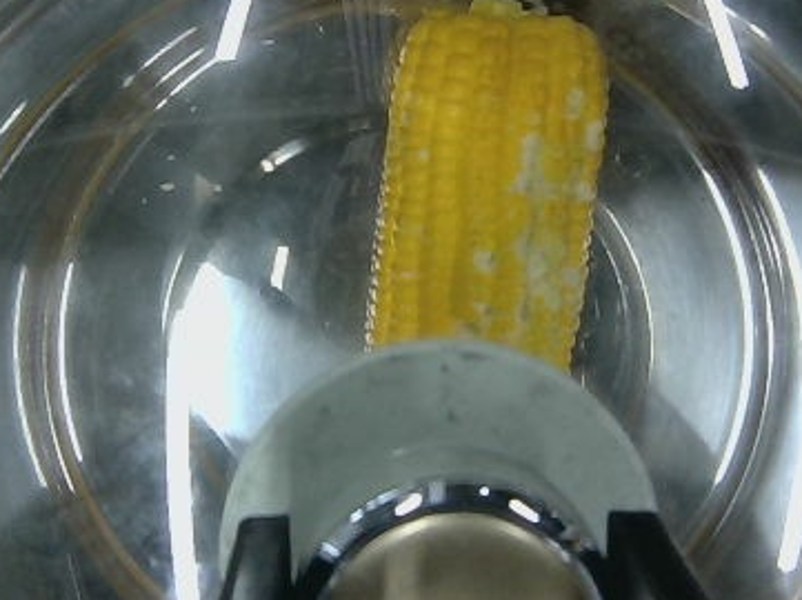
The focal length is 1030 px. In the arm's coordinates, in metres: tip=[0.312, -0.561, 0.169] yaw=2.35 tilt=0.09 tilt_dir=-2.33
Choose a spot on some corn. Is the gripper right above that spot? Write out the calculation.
Corn: at (496, 87)
Spot straight below the gripper: (446, 570)
Gap right in the picture ≈ 0.017 m
Gap up in the picture ≈ 0.080 m
Picture right, in the arm's axes = (cos(yaw), sin(yaw)) = (cos(2.35), sin(2.35)) = (-0.703, 0.711)
Picture up, in the arm's axes = (-sin(yaw), cos(yaw)) = (-0.711, -0.703)
Move = gap right × picture right + gap up × picture up = 0.017 × (-0.703, 0.711) + 0.080 × (-0.711, -0.703) = (-0.069, -0.044) m
Goal = tip + move = (0.312, -0.561) + (-0.069, -0.044) = (0.243, -0.605) m
Distance to move = √((-0.069)² + (-0.044)²) = 0.082 m
Lined up (within 0.02 m)? 0.082 ≥ 0.02, so no
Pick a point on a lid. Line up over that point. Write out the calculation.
Lid: at (96, 243)
Spot straight below the gripper: (446, 570)
Gap right in the picture ≈ -0.082 m
Gap up in the picture ≈ 0.045 m
Picture right, in the arm's axes = (cos(yaw), sin(yaw)) = (cos(2.35), sin(2.35)) = (-0.703, 0.711)
Picture up, in the arm's axes = (-sin(yaw), cos(yaw)) = (-0.711, -0.703)
Move = gap right × picture right + gap up × picture up = -0.082 × (-0.703, 0.711) + 0.045 × (-0.711, -0.703) = (0.026, -0.090) m
Goal = tip + move = (0.312, -0.561) + (0.026, -0.090) = (0.338, -0.651) m
Distance to move = √(0.026² + (-0.090)²) = 0.094 m
Already lined up (within 0.02 m)? 0.094 ≥ 0.02, so no
